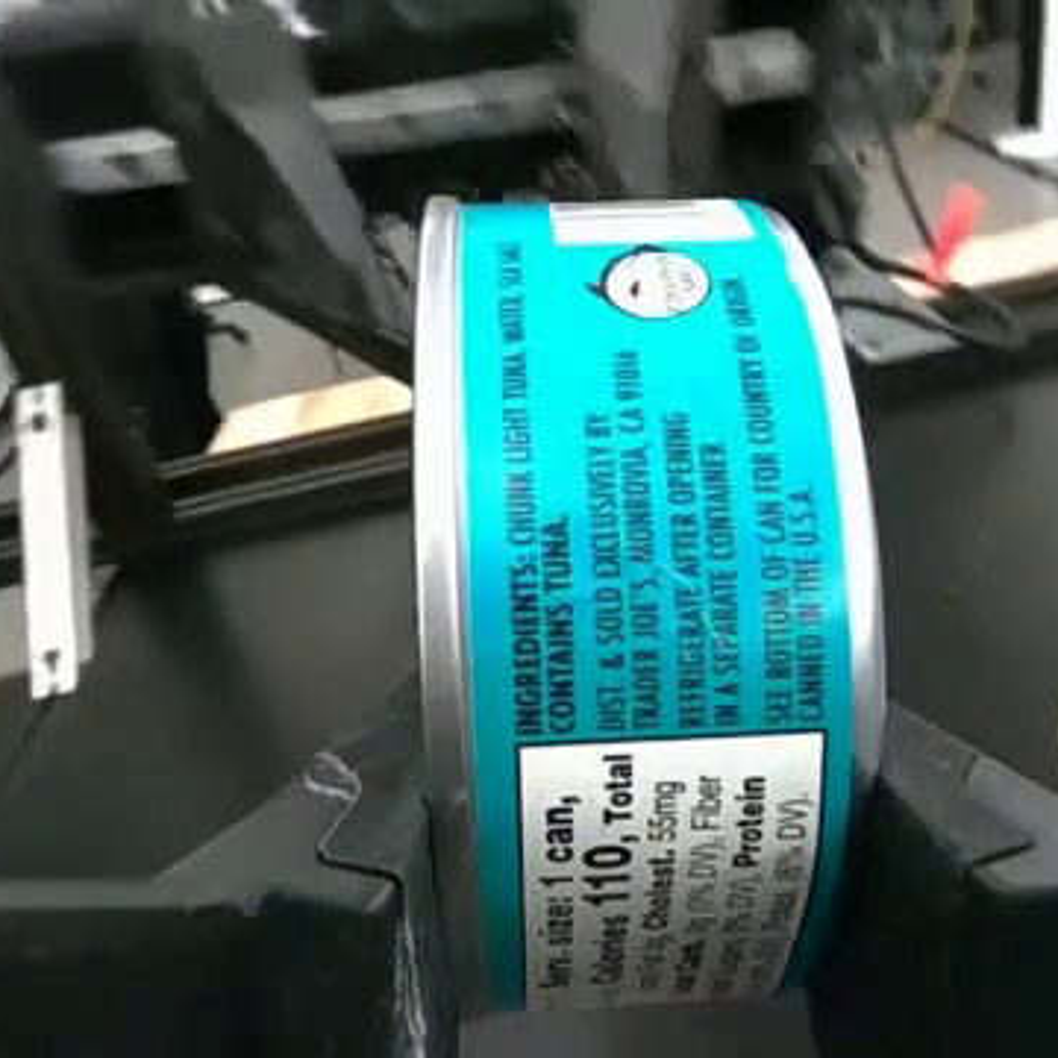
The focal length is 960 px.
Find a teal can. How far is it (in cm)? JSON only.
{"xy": [636, 589], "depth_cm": 6.8}
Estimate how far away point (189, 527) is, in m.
0.516
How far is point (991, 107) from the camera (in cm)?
355.1
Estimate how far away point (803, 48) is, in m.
0.221
